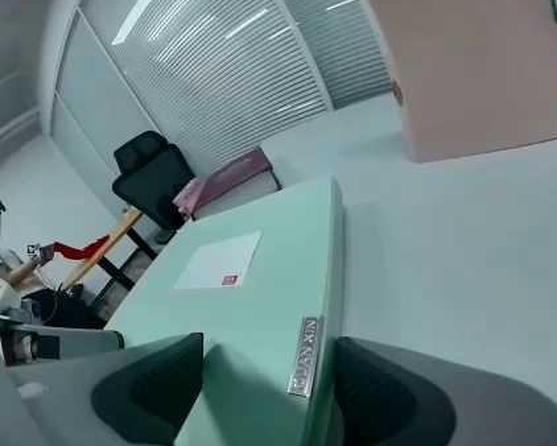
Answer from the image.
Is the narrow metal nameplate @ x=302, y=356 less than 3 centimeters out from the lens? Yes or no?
No

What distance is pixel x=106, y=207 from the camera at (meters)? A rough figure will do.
2.43 meters

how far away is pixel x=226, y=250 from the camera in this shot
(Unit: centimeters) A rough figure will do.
14 centimeters

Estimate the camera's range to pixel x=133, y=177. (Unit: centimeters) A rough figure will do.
104 centimeters

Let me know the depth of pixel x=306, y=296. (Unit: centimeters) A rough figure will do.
9 centimeters

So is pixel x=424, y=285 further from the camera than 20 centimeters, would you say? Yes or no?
No

